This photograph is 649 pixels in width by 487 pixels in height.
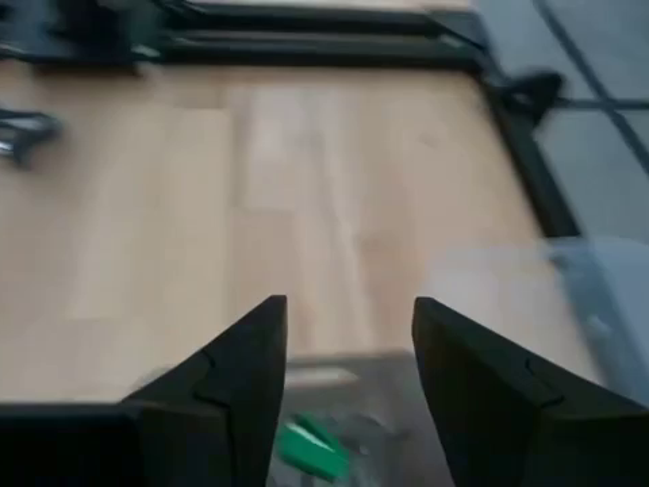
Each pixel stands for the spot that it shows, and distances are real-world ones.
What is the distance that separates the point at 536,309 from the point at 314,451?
18.3 centimetres

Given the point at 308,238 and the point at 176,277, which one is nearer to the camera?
the point at 176,277

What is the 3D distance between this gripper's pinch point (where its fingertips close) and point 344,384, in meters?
0.110

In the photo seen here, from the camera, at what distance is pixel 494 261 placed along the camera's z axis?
0.323 meters

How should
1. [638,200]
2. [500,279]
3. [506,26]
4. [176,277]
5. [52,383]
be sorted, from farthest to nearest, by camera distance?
1. [506,26]
2. [638,200]
3. [500,279]
4. [176,277]
5. [52,383]

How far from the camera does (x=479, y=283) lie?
0.311 m

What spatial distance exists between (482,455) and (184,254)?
0.257 meters

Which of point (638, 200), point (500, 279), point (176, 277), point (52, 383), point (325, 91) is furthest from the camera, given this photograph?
point (638, 200)

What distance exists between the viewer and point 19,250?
28.4cm

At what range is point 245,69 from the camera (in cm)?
40.6

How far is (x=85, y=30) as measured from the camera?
0.364 meters

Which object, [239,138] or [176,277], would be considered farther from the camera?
[239,138]

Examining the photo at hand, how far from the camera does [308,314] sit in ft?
0.936

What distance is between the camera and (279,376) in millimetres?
92

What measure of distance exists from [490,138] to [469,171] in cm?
4.9

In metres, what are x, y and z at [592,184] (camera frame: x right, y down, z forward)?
(0.965, -0.211, 1.593)

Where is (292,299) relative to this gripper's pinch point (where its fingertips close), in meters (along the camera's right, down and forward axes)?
(-0.029, 0.018, 0.180)

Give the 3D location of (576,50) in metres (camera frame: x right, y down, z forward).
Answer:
(1.168, -0.893, 2.047)

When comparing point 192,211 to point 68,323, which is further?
point 192,211

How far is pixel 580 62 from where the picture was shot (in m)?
2.004

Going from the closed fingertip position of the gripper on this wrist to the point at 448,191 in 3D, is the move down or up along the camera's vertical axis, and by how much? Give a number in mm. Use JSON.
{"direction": "up", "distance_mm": 60}

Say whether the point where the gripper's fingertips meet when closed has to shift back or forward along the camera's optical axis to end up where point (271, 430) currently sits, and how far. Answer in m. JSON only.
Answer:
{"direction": "back", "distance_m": 0.023}

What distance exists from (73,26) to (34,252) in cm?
20.4

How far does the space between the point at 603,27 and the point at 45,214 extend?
2.672 m

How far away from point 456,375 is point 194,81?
1.244 ft

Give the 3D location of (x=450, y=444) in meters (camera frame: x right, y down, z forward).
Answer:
(0.024, 0.039, 0.085)

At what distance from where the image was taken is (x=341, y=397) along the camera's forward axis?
22.3 cm
